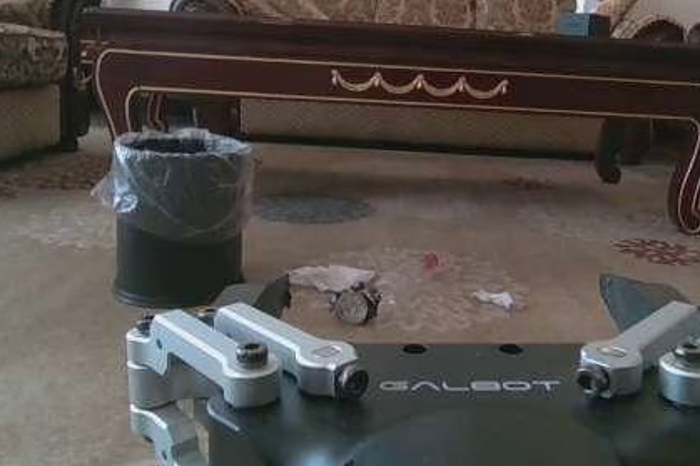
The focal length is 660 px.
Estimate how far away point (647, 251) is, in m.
1.56
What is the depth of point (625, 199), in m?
2.14
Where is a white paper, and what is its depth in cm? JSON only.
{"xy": [324, 278], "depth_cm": 122.9}
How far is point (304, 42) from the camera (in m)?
1.66
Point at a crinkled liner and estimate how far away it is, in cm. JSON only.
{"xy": [179, 182], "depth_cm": 105.6}
